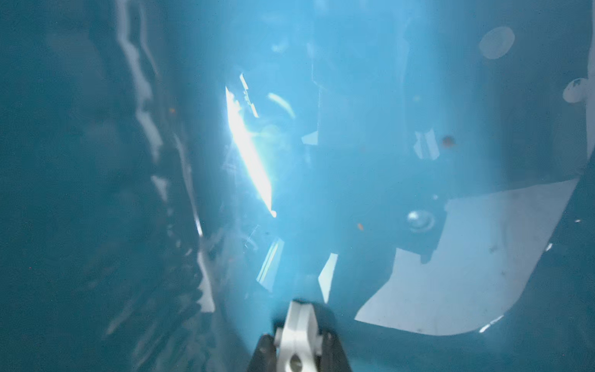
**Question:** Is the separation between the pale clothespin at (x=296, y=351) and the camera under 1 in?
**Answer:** no

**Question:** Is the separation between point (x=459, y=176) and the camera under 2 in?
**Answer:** no

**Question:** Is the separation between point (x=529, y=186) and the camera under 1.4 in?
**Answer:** no

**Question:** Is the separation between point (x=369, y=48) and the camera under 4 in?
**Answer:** yes

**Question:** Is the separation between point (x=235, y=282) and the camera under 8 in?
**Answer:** yes

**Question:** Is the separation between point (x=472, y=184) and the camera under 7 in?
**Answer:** yes

